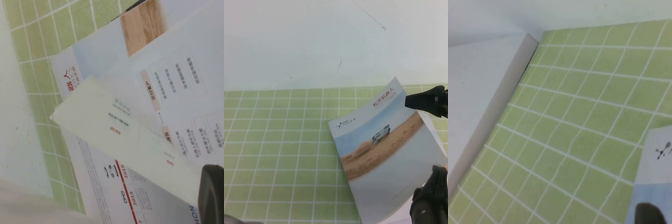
Depth of pixel [466, 8] from the viewer? 0.765 metres
How far back from the lens is pixel [481, 153]? 0.614 metres
What is the distance between the camera and pixel [468, 213]? 0.554 metres
